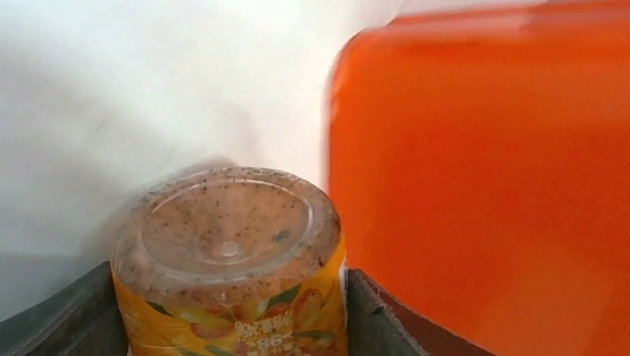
The camera sees the spot at (331,176) at a depth of 0.210 meters.
Looking at the spot at (488,203) and the spot at (309,297), what sits nearer the lens is the spot at (309,297).
Relative to the camera, the spot at (268,65) sits at a depth of 0.173 meters.
Measured point to point, the spot at (8,85) and the spot at (268,65) are 0.085 meters apart.
The camera sees the spot at (363,204) at a depth of 0.203 meters.
In the depth comparison of the spot at (8,85) and the spot at (50,332), the closer one is the spot at (50,332).
Straight-line distance, the spot at (488,203) to the spot at (331,176): 0.065 meters.
distance from the spot at (363,204) to the spot at (50,332) is roughly 0.139 meters
